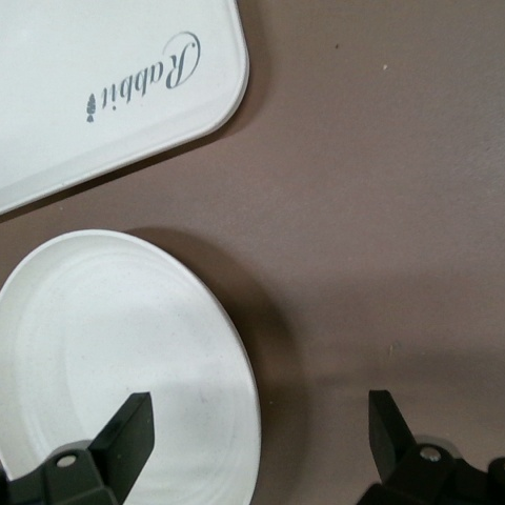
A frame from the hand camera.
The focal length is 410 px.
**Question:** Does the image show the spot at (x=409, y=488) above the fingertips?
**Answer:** No.

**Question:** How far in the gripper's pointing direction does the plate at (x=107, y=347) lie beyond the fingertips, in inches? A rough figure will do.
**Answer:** 4 in.

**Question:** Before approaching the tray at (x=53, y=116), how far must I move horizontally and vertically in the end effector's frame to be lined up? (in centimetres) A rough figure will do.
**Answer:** Left: 14 cm, up: 14 cm.

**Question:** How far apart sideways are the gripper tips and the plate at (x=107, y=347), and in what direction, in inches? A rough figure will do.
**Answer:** Left: 4 in.

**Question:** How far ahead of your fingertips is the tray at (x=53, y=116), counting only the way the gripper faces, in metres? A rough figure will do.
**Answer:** 0.11 m.

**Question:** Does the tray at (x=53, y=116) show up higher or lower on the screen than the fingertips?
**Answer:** Higher.

